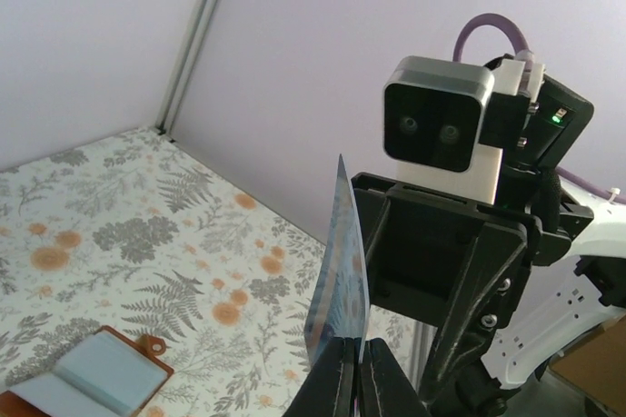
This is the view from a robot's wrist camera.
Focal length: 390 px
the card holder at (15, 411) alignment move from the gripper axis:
left 29.5 cm and down 22.5 cm
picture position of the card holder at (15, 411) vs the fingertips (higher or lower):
lower
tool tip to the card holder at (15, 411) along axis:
16.0 cm
